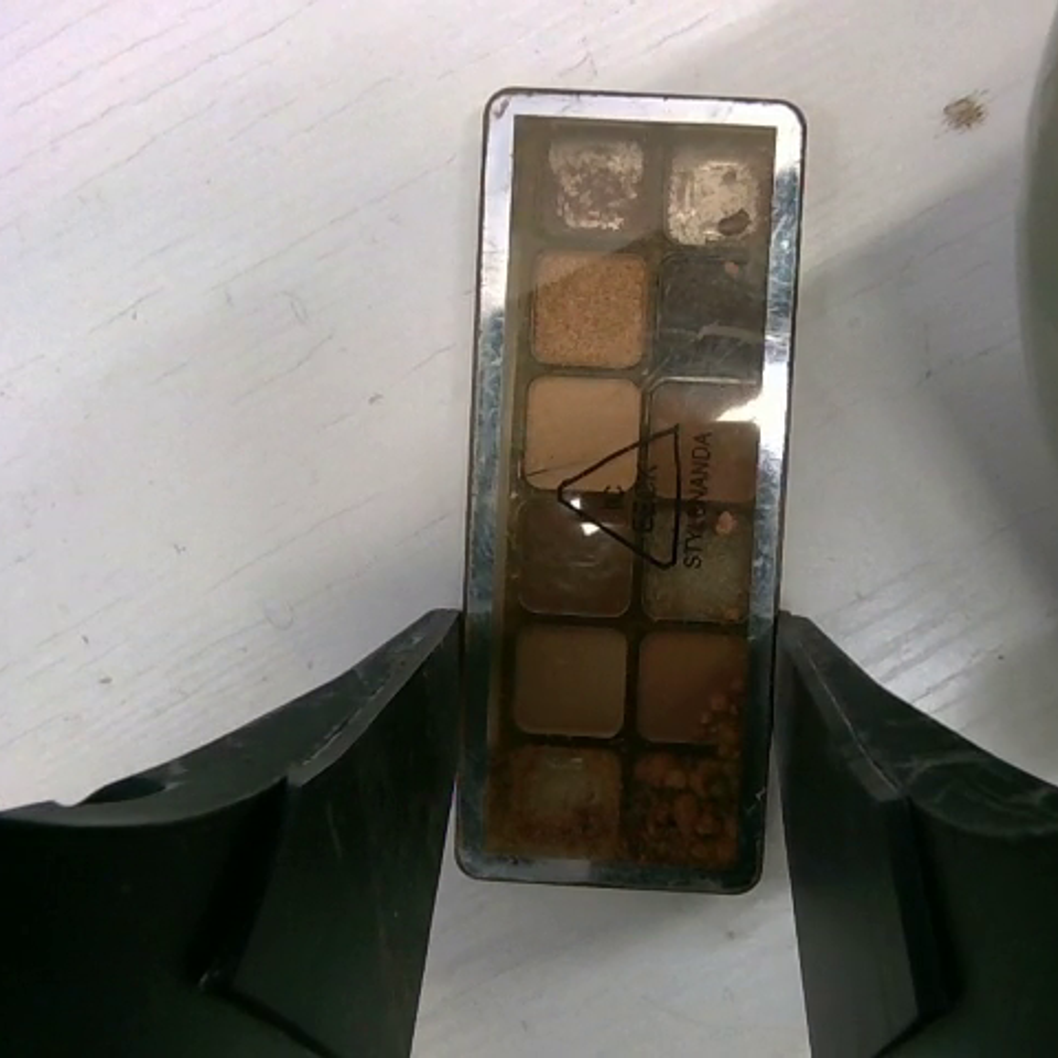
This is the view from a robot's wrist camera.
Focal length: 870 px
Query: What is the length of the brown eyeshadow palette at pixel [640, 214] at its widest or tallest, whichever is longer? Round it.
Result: 13cm.
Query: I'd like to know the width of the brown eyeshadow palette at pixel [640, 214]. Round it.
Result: 5cm.
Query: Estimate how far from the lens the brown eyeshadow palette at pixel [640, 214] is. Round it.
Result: 14cm.
